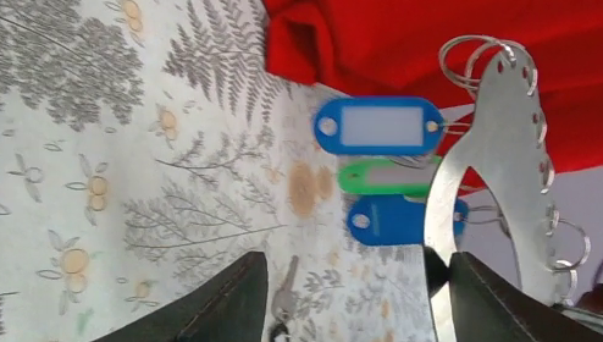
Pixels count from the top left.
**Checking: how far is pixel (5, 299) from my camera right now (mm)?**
Estimated at 219 mm.

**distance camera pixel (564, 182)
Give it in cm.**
About 71.4 cm from the camera.

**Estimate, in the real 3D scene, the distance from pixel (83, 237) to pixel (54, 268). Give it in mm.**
Close to 19 mm.

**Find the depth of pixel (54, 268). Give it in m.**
It's roughly 0.238 m from the lens.

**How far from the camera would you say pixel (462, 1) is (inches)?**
Roughly 16.6 in.

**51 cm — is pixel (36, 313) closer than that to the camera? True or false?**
True

